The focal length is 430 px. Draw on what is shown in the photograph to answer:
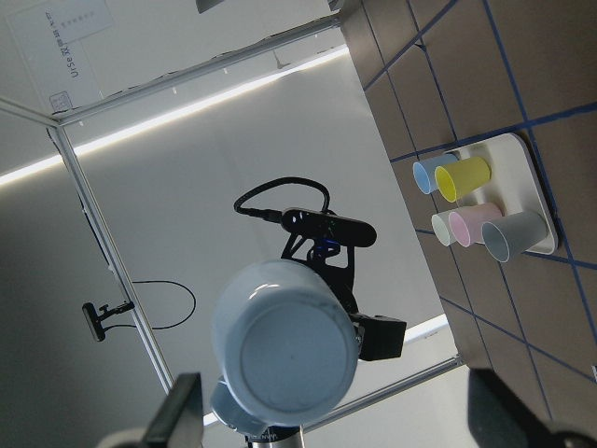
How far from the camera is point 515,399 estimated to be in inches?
4.79

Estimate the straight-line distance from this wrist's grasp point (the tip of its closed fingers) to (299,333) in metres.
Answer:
0.077

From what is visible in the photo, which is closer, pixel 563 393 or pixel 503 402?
pixel 503 402

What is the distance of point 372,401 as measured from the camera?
1450 mm

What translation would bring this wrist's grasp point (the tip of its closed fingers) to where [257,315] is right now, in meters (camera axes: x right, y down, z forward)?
(-0.035, -0.008, 0.076)

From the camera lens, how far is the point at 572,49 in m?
0.547

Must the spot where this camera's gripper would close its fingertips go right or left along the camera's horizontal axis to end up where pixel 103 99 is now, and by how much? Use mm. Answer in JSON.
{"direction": "left", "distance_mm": 629}

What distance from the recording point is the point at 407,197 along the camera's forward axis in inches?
53.63

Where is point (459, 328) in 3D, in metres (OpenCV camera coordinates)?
(0.499, 0.326, 1.362)

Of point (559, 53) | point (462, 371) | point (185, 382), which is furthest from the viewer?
point (462, 371)

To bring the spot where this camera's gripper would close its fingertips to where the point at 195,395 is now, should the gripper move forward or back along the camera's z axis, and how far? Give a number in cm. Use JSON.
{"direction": "back", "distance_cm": 2.4}

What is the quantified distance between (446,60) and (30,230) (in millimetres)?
2340

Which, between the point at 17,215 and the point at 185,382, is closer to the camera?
the point at 185,382

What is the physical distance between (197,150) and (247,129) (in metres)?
0.306

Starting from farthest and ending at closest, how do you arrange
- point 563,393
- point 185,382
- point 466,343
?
point 466,343, point 563,393, point 185,382

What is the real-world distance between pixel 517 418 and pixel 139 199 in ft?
8.285

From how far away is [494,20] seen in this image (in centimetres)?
66.6

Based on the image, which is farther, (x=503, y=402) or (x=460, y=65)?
(x=460, y=65)

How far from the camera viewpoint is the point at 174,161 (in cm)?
242.8

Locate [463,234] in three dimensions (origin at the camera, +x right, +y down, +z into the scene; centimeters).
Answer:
(32.7, 2.1, 87.2)

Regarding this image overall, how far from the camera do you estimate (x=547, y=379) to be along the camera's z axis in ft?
3.075

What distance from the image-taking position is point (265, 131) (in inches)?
96.23

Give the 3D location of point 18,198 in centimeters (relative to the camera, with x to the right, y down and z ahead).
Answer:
(-152.2, -13.9, 233.2)

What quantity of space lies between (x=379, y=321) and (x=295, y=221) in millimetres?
120

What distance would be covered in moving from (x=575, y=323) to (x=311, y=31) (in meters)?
1.101

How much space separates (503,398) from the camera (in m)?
0.123

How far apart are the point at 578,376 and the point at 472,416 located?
85.1cm
